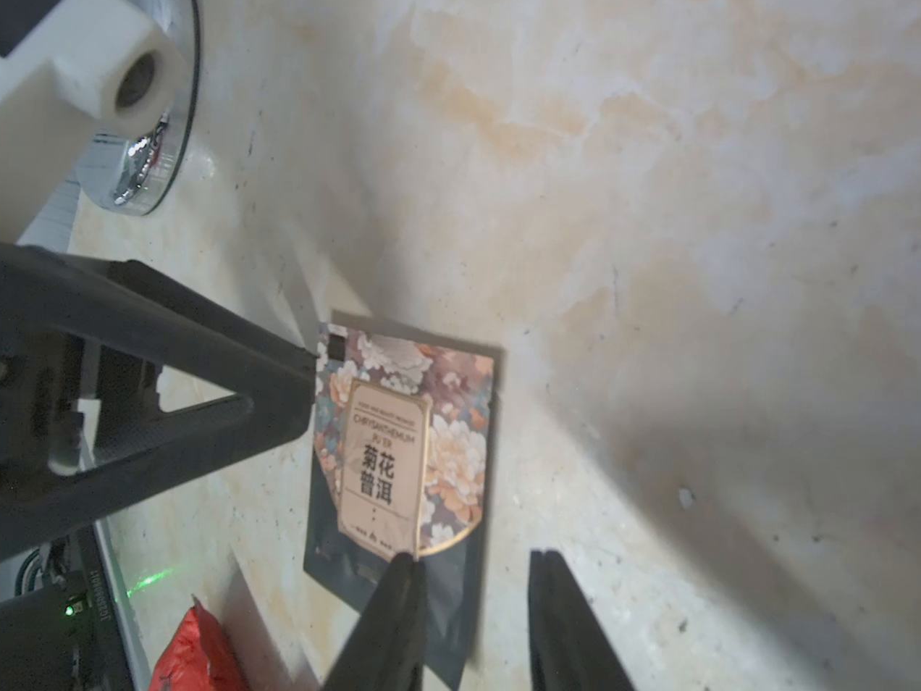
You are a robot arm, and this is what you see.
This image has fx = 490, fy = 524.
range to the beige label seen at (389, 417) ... 16.2 centimetres.
